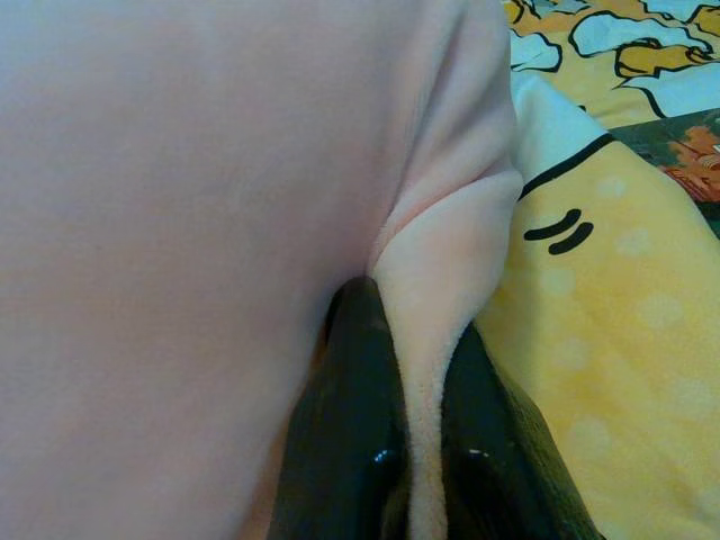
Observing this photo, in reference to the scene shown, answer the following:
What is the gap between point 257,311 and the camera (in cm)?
7.8

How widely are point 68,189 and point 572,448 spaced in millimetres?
131

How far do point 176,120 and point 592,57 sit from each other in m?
0.455

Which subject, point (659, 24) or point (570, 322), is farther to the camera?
point (659, 24)

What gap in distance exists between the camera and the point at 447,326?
0.072 meters

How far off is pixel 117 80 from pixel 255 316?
43 millimetres

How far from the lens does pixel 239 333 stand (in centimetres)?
7.5

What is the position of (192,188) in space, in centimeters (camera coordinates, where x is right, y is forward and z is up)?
(-2.6, 7.1, 1.2)

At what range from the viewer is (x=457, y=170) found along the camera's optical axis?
104 millimetres

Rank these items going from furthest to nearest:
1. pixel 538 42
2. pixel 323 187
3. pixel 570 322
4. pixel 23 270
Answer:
pixel 538 42 > pixel 570 322 > pixel 323 187 > pixel 23 270

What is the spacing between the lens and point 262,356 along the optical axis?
3.07 inches

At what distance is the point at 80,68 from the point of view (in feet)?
0.224

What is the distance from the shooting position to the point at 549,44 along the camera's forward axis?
450mm

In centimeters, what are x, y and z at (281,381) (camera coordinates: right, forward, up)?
(-1.4, 8.0, -2.0)

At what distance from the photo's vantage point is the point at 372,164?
0.305 ft

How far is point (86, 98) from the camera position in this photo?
68mm

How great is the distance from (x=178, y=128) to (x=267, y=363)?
0.134 feet

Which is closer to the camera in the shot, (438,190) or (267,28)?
(267,28)

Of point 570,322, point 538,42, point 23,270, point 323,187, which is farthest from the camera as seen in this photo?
point 538,42

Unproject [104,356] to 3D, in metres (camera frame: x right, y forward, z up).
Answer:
(-0.037, 0.066, -0.013)

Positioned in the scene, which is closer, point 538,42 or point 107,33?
point 107,33
